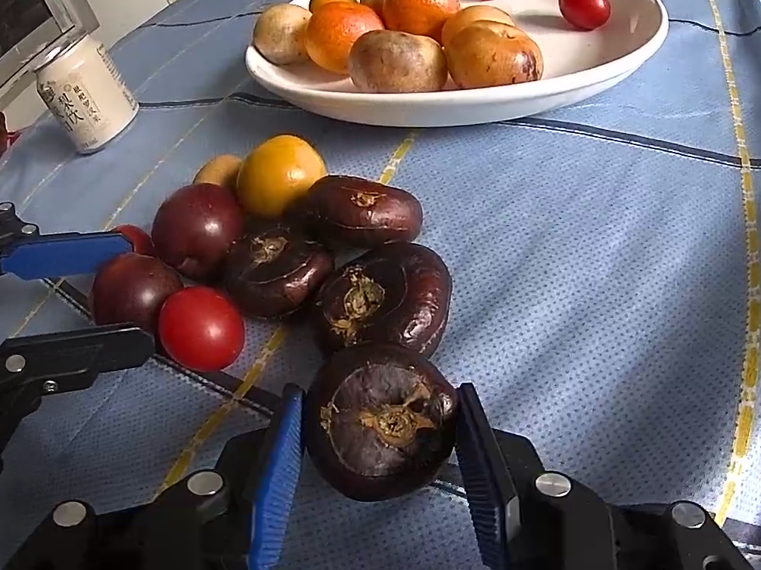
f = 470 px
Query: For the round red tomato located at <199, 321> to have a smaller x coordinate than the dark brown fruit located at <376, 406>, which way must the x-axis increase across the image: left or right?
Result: right
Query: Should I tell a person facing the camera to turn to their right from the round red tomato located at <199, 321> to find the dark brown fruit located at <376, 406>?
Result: no
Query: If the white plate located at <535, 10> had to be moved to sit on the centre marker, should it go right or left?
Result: left
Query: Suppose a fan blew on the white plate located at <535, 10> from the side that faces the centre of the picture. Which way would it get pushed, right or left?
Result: right
